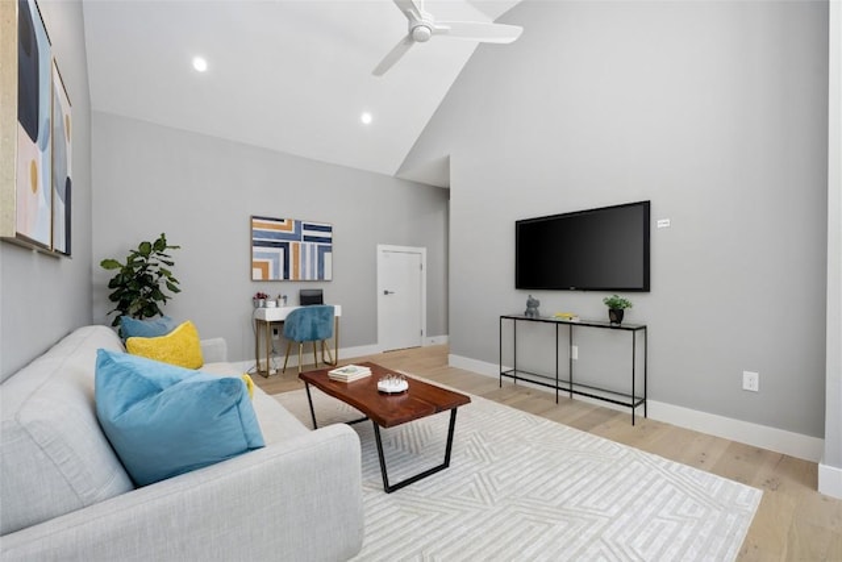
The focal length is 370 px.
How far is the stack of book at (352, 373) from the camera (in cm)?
254.1
